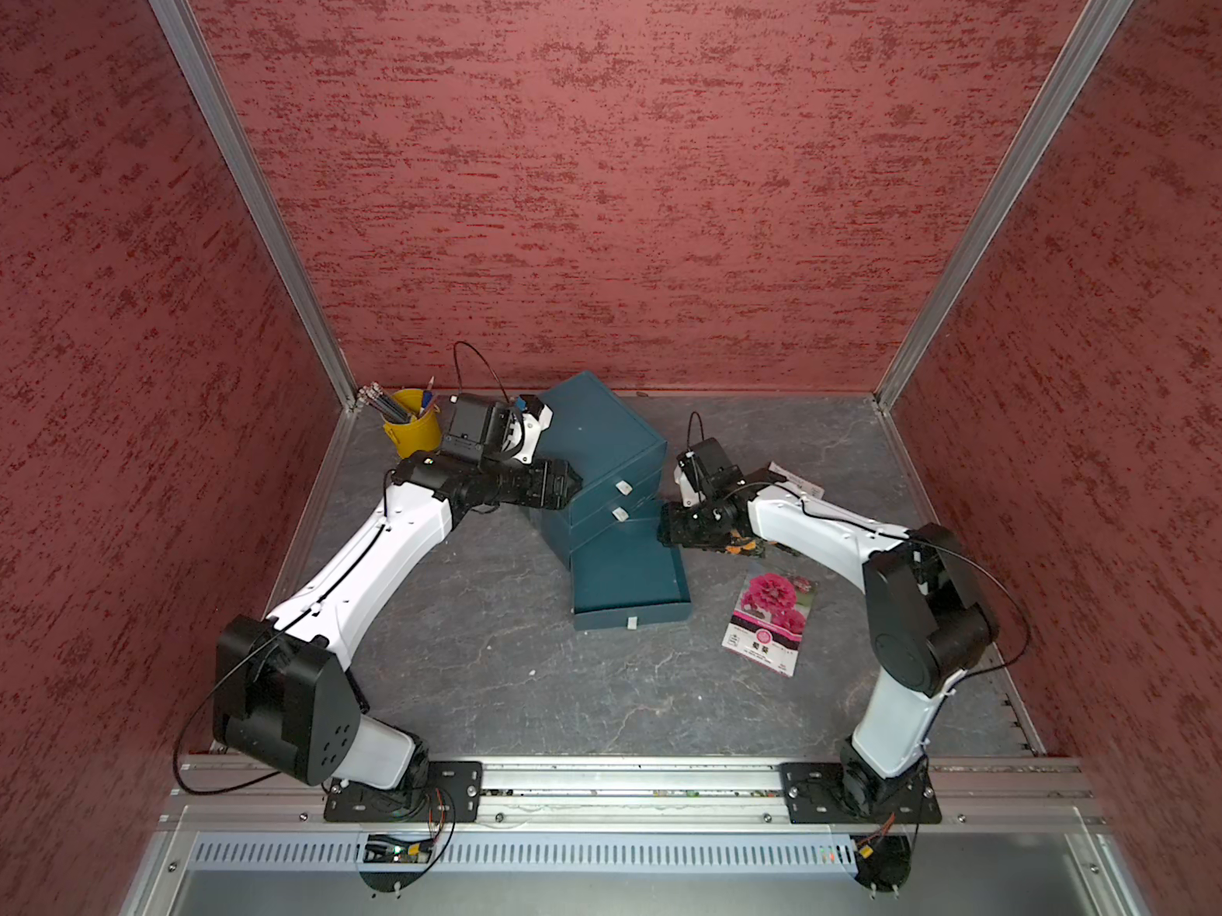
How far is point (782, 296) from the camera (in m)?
1.077
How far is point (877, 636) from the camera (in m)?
0.524
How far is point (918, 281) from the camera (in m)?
1.051
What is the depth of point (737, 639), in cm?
89.0
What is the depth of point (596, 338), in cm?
116.1
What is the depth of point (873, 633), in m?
0.526
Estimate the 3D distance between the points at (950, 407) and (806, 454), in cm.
26.9
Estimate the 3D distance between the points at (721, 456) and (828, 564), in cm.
22.1
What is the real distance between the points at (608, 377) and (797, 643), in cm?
65.2
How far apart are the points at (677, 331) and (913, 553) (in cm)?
70.4
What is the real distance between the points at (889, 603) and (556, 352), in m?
0.842
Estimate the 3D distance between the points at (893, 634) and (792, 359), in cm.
79.3
